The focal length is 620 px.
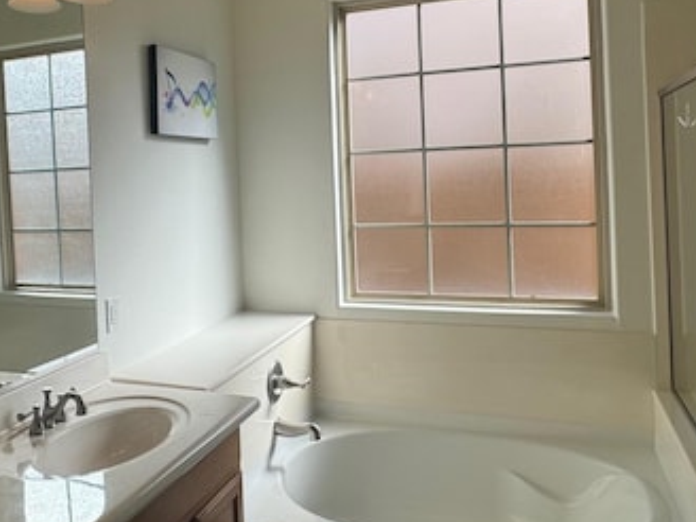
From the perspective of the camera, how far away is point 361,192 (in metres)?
2.90

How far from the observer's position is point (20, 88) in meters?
1.62

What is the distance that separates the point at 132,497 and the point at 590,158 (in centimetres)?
215

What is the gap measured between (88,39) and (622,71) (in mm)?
1966

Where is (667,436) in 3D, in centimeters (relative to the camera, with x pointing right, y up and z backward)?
(110, -59, -241)

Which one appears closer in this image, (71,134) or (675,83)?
(71,134)

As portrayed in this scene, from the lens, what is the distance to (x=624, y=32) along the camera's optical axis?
2392 millimetres

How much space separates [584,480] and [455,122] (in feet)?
4.87

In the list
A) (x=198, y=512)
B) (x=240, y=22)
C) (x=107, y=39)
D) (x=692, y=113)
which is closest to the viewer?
(x=198, y=512)

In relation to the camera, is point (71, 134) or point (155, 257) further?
point (155, 257)

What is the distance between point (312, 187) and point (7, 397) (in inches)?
62.0

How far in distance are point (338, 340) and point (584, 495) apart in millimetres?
1094

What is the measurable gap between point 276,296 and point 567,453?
1.34m

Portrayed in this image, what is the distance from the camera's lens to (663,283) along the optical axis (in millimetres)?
2503

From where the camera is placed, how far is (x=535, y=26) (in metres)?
2.59

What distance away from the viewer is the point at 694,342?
2.42 meters

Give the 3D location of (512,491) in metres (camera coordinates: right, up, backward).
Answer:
(0.62, -0.87, -2.63)

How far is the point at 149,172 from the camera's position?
219cm

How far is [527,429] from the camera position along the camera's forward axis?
2733 millimetres

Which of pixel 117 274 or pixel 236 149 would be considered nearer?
pixel 117 274

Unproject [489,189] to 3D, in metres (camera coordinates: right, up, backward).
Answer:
(0.60, 0.33, -2.75)

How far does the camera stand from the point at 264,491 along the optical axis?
224 centimetres

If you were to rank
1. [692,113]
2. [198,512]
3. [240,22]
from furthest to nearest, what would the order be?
1. [240,22]
2. [692,113]
3. [198,512]
